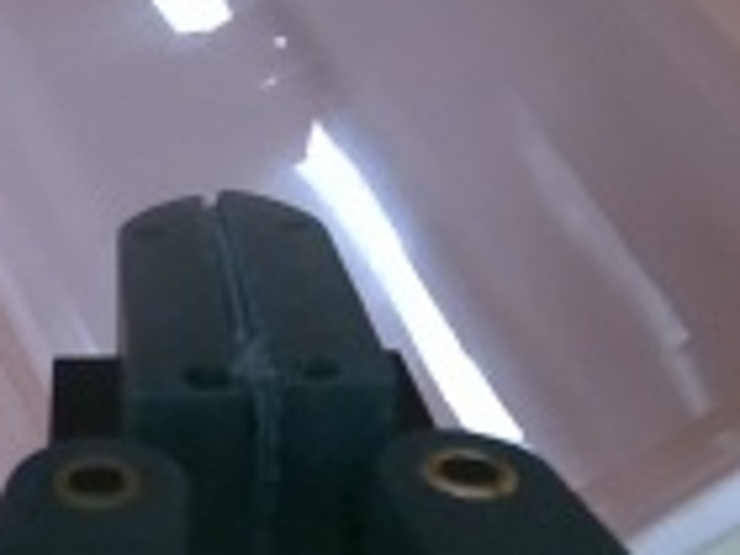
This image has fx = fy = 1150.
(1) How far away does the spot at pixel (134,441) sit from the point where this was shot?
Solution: 3.2 in.
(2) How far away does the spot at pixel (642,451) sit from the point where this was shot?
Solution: 8.2 in.
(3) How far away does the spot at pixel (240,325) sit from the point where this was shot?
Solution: 3.5 in.
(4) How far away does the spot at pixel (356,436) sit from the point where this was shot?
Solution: 3.3 in.
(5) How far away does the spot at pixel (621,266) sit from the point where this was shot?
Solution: 8.6 in.
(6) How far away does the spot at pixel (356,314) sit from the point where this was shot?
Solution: 3.6 in.
